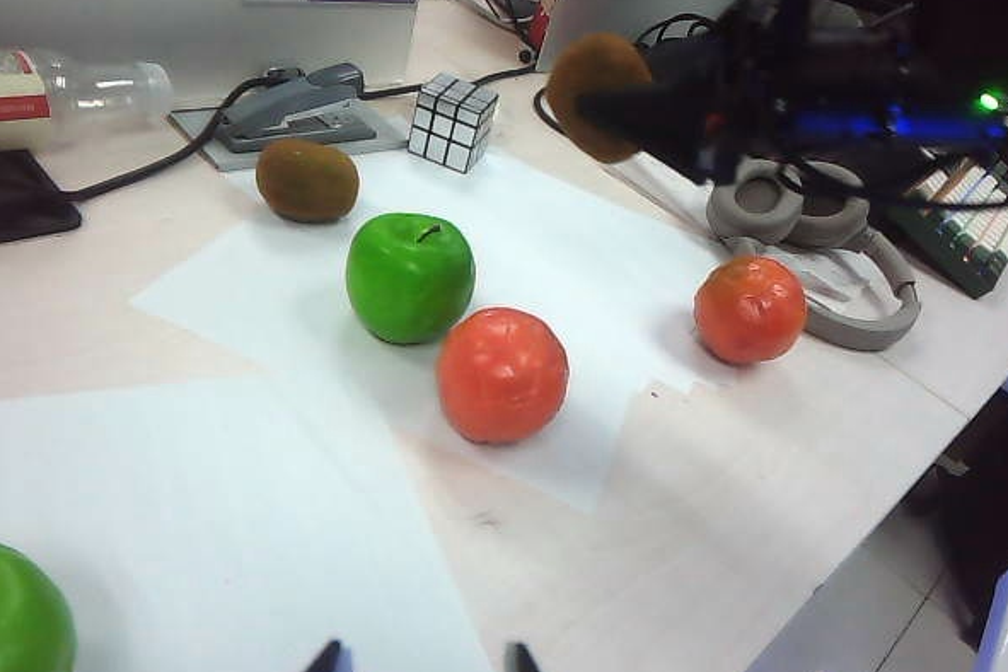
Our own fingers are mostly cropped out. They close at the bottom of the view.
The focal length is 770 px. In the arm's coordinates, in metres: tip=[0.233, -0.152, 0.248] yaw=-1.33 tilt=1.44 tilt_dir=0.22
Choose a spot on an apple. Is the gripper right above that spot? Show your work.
Apple: at (410, 275)
Going straight down, the gripper lands: below the image
Offset right in the image ≈ -0.020 m
Offset up in the image ≈ 0.331 m
Image right, in the arm's axes = (cos(yaw), sin(yaw)) = (cos(-1.33), sin(-1.33)) = (0.238, -0.971)
Image up, in the arm's axes = (-sin(yaw), cos(yaw)) = (0.971, 0.238)
Move = offset right * image right + offset up * image up = -0.020 * (0.238, -0.971) + 0.331 * (0.971, 0.238) = (0.317, 0.098) m
New position = tip + move = (0.233, -0.152) + (0.317, 0.098) = (0.550, -0.054) m
Length of the move = sqrt(0.317^2 + 0.098^2) = 0.332 m
Lined up (within 0.02 m)? 0.332 >= 0.02, so no
